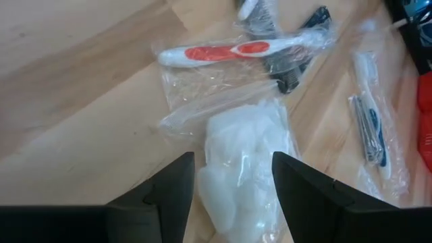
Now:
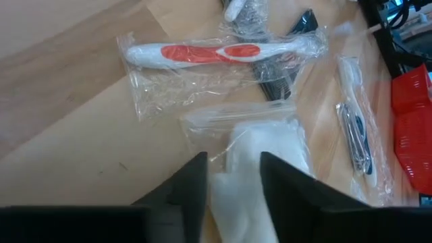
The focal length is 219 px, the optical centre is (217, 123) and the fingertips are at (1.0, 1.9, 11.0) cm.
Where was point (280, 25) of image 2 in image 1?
[290, 21]
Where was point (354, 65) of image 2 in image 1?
[369, 58]
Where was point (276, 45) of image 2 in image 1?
[285, 40]
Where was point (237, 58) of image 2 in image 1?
[249, 54]
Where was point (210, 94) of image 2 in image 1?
[226, 86]
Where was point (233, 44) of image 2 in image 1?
[245, 42]
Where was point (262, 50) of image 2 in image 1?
[271, 46]
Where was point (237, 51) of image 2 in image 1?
[249, 48]
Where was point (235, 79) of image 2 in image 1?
[247, 73]
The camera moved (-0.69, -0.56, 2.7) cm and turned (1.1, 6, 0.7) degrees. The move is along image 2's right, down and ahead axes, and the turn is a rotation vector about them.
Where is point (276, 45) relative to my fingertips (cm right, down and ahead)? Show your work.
In image 1: (285, 40)
Lens distortion: small
Without the rotation = (285, 40) rotated by (-1.1, -6, -0.7) degrees = (259, 46)
Parallax in x = 259 - 276 = -17 px
Pixels from centre = 259 - 217 = 42 px
Depth = (focal length × move right - pixels from centre × move ahead) / parallax = (219 × (-0.69) - 42 × 2.7) / (-17) = (-151.11 - 113.4) / (-17) = -264.51 / (-17) = 15.6 cm
Right of the camera = (x - centre x) × depth / focal length = (276 - 217) × 15.6 / 219 = 4.2 cm
Down from the camera = (y - centre y) × depth / focal length = (45 - 123) × 15.6 / 219 = -5.6 cm
Offset = (right, down, depth) - fingertips = (4.2, -5.6, 15.6) - (1.0, 1.9, 11.0) = (3.2, -7.5, 4.6) cm
Between the fingers? no
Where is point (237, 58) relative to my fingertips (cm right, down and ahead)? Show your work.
In image 1: (249, 54)
Lens distortion: small
Without the rotation = (249, 54) rotated by (-1.1, -6, -0.7) degrees = (225, 59)
Parallax in x = 225 - 237 = -12 px
Pixels from centre = 225 - 217 = 8 px
Depth = (focal length × move right - pixels from centre × move ahead) / parallax = (219 × (-0.69) - 8 × 2.7) / (-12) = (-151.11 - 21.6) / (-12) = -172.71 / (-12) = 14.4 cm
Right of the camera = (x - centre x) × depth / focal length = (237 - 217) × 14.4 / 219 = 1.3 cm
Down from the camera = (y - centre y) × depth / focal length = (58 - 123) × 14.4 / 219 = -4.3 cm
Offset = (right, down, depth) - fingertips = (1.3, -4.3, 14.4) - (1.0, 1.9, 11.0) = (0.3, -6.2, 3.4) cm
Between the fingers? no
